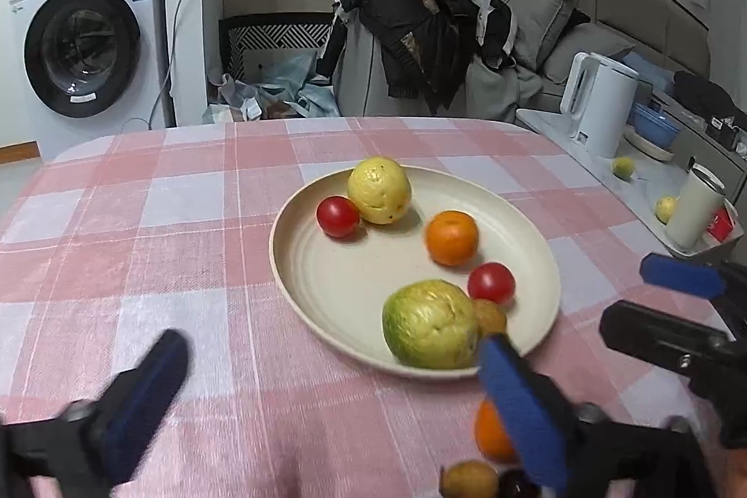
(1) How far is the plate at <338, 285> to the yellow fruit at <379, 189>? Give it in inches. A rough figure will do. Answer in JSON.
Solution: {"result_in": 3}
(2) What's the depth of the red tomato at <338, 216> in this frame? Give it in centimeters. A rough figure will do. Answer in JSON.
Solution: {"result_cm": 26}
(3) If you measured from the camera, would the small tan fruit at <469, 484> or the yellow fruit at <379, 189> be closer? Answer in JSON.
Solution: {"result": "small tan fruit"}
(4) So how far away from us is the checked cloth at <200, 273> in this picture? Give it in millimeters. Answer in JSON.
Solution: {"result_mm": 237}
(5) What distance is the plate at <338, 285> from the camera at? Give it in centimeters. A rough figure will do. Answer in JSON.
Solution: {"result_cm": 23}
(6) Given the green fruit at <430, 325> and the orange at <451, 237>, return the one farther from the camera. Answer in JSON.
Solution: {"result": "orange"}
